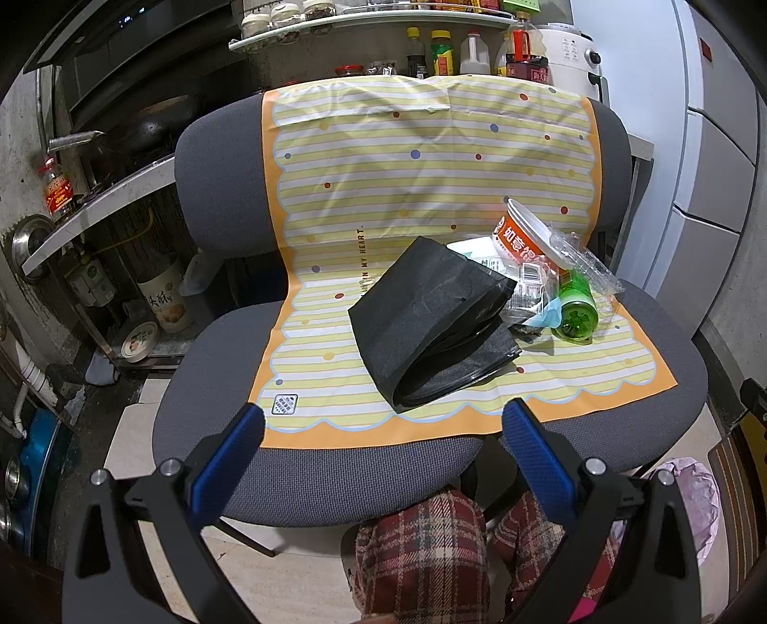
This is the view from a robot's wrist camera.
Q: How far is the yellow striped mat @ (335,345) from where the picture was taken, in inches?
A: 15.6 inches
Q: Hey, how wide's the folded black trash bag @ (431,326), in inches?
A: 7.9 inches
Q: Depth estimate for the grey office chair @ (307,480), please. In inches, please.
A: 10.1 inches
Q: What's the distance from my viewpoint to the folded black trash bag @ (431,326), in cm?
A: 30.4 centimeters
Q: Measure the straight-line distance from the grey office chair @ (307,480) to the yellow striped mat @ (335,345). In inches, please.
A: 7.4 inches
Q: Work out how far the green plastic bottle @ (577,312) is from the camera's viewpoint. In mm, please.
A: 328 millimeters
